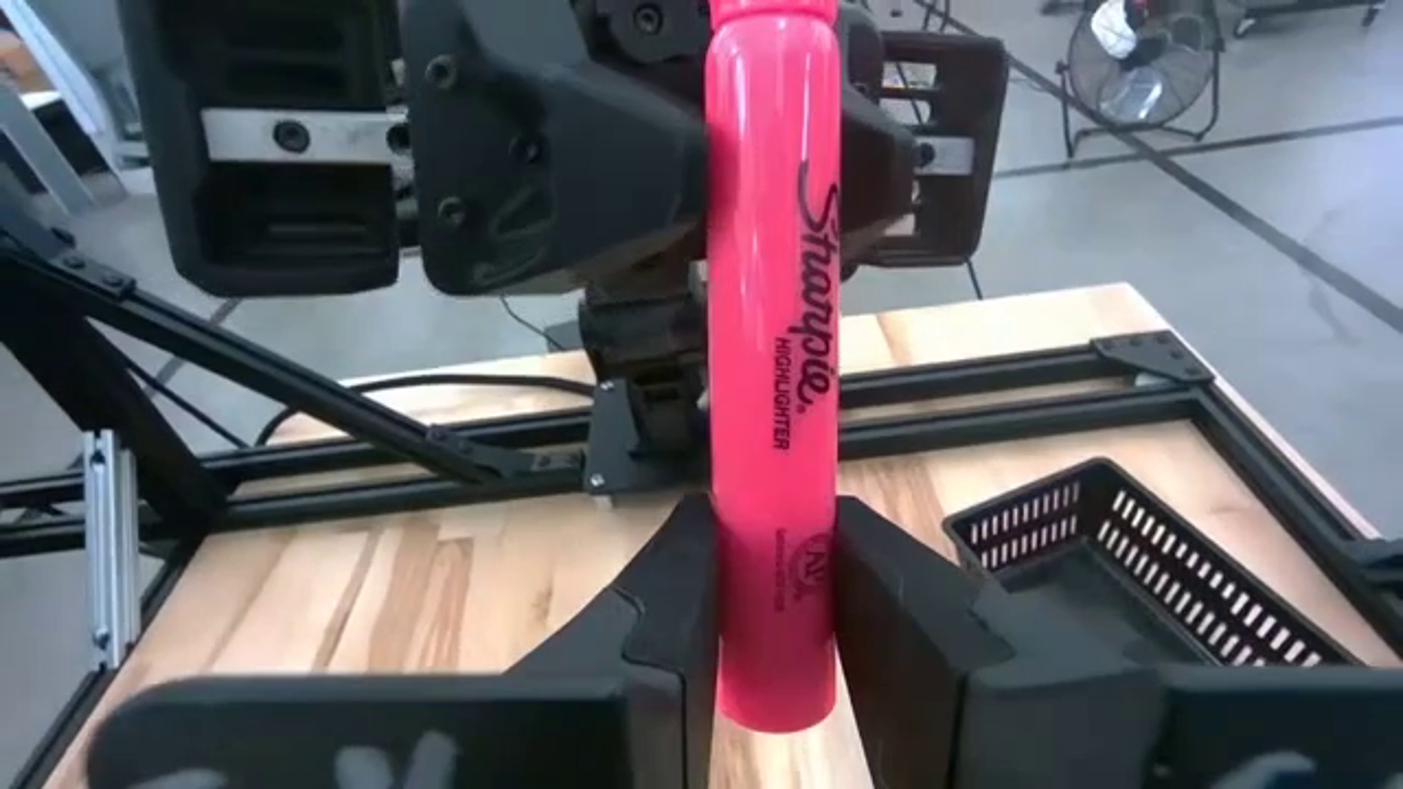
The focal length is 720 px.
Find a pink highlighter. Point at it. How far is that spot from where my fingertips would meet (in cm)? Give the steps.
Where the fingertips would meet: at (772, 519), depth: about 10.9 cm
Pink highlighter: at (772, 58), depth: about 8.1 cm
Forward = object depth - fingertip depth = 8.1 - 10.9 = -2.8 cm
Right of the fingertips: about -0.3 cm
Down from the fingertips: about -5.7 cm
Straight-line distance = sqrt(forward^2 + right^2 + down^2) = sqrt((-2.8)^2 + (-0.3)^2 + (-5.7)^2) = 6.4 cm
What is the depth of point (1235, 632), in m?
0.347
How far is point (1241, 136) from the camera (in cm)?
280.3
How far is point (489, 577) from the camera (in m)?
0.463
